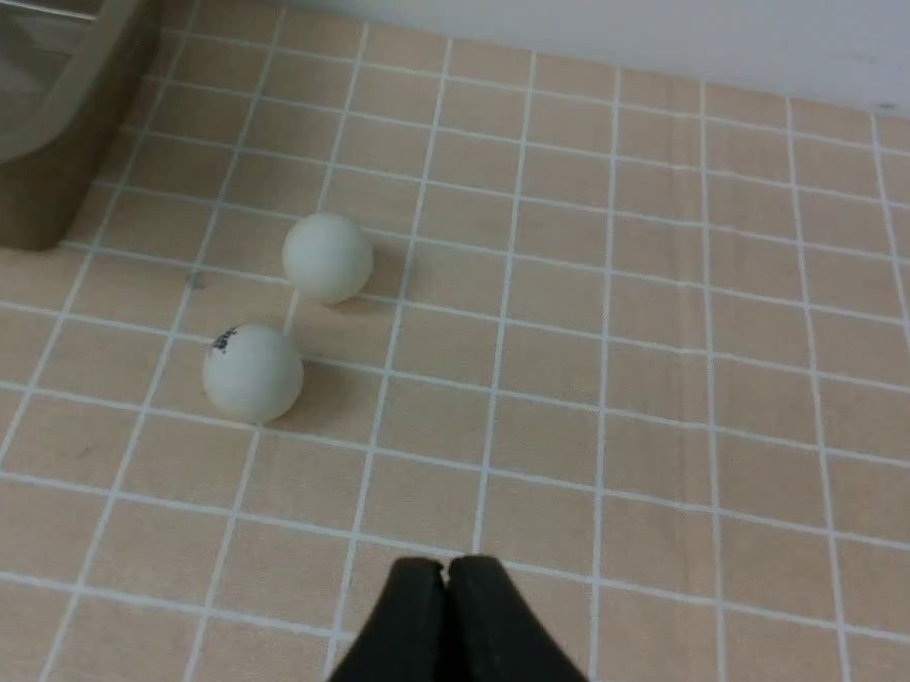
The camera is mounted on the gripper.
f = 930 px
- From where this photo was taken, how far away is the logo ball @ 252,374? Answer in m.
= 0.361
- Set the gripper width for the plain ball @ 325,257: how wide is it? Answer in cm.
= 4.1
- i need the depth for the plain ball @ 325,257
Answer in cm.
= 39.6
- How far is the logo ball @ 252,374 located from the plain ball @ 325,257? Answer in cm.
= 6.7
